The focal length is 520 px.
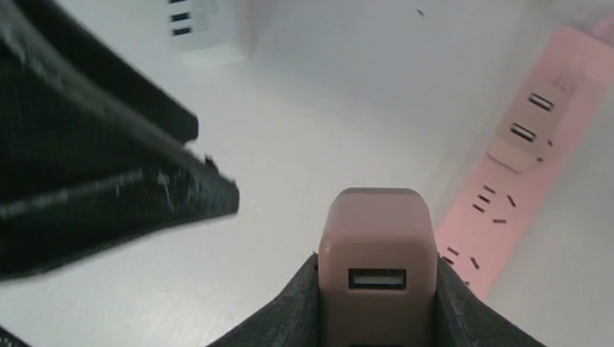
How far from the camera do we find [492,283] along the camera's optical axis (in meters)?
0.283

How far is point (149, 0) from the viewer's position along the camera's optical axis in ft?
1.279

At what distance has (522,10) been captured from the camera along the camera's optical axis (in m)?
0.327

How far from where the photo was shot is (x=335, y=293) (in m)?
0.110

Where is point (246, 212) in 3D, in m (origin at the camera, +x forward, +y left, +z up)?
(0.353, 0.039, -0.027)

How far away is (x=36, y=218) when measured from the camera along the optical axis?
16.0cm

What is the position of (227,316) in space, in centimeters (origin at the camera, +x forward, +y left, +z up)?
(34.7, 5.2, -9.5)

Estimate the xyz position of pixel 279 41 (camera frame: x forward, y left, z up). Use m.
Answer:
(0.364, 0.017, 0.090)

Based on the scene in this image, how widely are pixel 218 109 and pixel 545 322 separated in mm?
257

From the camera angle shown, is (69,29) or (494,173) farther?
(494,173)

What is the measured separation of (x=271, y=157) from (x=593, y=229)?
214 millimetres

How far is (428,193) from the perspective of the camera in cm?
32.6

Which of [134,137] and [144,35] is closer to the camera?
[134,137]

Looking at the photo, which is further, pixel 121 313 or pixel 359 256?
pixel 121 313

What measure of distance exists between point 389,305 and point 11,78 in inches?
4.31

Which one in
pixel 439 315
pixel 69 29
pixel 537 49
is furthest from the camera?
pixel 537 49

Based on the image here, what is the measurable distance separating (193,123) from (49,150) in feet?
0.300

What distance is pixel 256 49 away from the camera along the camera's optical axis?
36.7 cm

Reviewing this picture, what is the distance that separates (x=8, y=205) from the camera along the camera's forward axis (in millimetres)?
152

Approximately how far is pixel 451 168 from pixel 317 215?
9.3cm

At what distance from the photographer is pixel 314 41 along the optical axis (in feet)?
1.174

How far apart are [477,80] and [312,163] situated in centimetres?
12.1

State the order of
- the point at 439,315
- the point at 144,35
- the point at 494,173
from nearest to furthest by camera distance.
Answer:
the point at 439,315, the point at 494,173, the point at 144,35
